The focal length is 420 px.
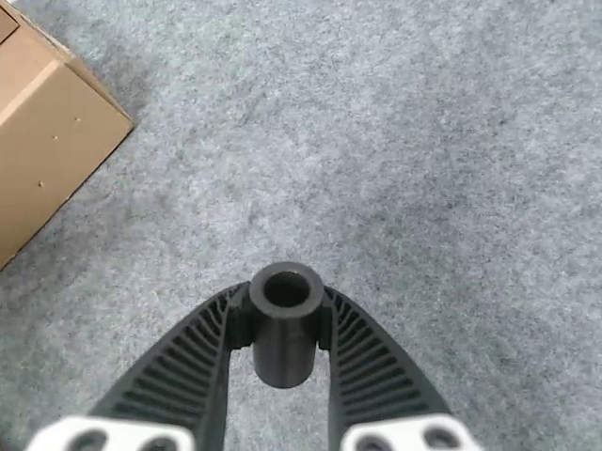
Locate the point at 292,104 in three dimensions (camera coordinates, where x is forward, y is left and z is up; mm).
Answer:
(268, 11, 77)

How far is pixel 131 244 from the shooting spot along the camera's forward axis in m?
0.263

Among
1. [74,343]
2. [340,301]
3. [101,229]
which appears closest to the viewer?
[340,301]

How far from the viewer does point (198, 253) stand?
24.9 cm

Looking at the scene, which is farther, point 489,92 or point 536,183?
point 489,92

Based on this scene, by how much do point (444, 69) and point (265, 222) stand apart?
138 millimetres

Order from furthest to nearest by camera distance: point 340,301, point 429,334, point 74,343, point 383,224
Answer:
point 74,343 > point 383,224 > point 429,334 > point 340,301

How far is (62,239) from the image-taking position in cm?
27.8

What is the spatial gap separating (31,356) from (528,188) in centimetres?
29.5

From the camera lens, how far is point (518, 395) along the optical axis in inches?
7.36

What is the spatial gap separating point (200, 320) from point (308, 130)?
0.174 m

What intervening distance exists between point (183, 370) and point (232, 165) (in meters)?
0.187

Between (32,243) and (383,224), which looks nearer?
(383,224)

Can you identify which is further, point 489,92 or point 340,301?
point 489,92

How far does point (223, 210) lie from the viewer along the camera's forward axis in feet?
0.835

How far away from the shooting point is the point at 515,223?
0.212 meters

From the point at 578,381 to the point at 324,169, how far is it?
0.160m

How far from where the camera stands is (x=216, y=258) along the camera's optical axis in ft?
0.805

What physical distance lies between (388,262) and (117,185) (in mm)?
185

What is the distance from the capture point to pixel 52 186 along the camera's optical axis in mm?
273

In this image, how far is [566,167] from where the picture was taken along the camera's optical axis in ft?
0.705

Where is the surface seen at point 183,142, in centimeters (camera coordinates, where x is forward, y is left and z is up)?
(28.0, 8.3, 5.5)

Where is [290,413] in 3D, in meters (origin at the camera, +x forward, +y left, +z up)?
(0.207, 0.009, -0.092)
